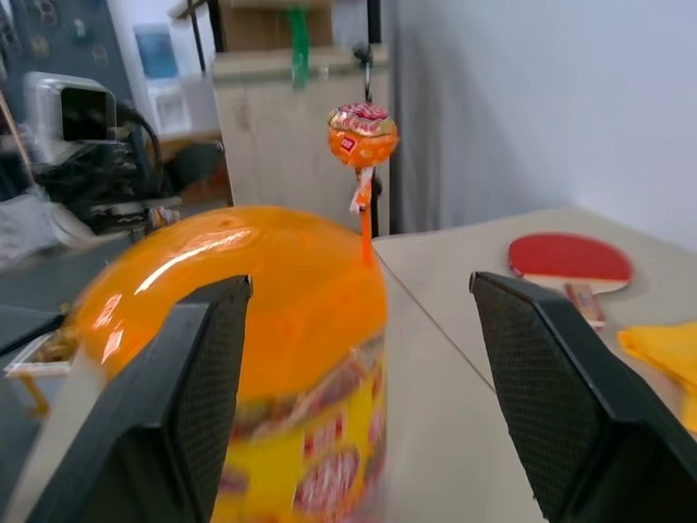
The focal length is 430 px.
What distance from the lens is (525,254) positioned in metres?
0.61

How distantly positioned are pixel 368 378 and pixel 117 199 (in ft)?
0.72

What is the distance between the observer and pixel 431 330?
0.48 meters

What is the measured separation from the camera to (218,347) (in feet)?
0.25

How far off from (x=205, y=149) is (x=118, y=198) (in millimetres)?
70

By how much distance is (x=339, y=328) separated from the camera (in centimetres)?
18.4

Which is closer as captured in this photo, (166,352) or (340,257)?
(166,352)

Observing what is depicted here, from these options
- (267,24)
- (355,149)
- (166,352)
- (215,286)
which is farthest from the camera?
(267,24)

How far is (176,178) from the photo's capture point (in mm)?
317

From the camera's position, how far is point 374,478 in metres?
0.23

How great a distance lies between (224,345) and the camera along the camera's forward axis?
81mm

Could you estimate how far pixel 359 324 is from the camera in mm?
191

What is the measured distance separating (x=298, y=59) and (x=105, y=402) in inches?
36.63

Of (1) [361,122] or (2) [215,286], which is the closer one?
(2) [215,286]

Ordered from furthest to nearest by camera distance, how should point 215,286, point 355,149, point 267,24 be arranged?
point 267,24 → point 355,149 → point 215,286

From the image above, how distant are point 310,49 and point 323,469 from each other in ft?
2.96

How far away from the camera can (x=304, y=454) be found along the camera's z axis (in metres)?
0.19

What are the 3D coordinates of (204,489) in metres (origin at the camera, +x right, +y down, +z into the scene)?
(-0.022, 0.037, 0.068)

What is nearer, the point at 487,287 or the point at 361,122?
the point at 487,287

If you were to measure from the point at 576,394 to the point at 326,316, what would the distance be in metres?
0.13

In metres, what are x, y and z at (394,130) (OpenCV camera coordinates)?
(0.023, -0.058, 0.189)

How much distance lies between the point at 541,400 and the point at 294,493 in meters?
0.16

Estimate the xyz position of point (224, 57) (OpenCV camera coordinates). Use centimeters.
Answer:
(-24.2, -42.3, 87.9)
